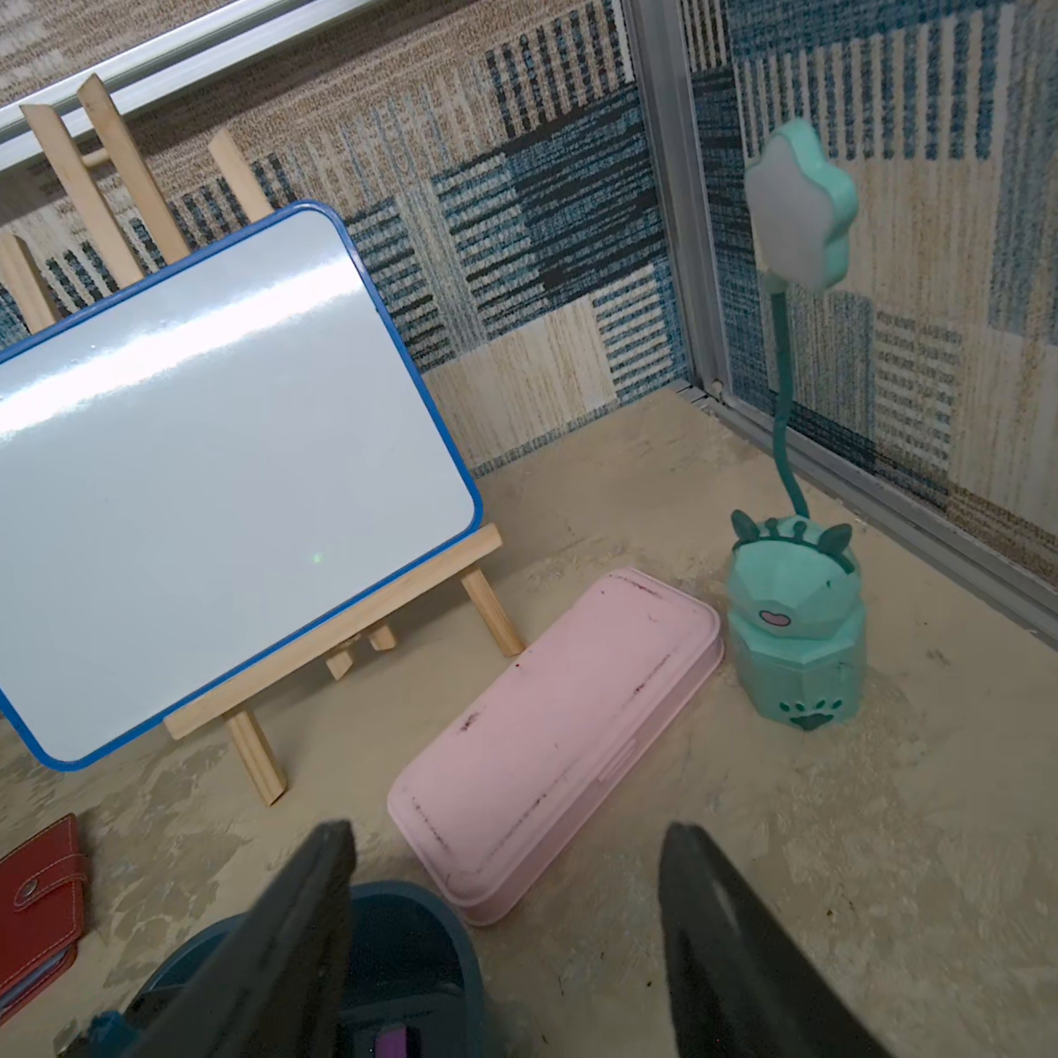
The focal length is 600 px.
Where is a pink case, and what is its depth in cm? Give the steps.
Position in the image: (500, 791)
Endpoints: (429, 872), (673, 589)
Apparent size = sqrt((673 - 429)^2 + (872 - 589)^2) = 374 px
True size ≈ 19.9 cm
Distance from the camera = focal length * true size / apparent size = 600 * 19.9 / 374 = 31.9 cm
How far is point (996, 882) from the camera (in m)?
0.236
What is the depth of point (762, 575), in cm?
27.3
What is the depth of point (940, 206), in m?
0.334
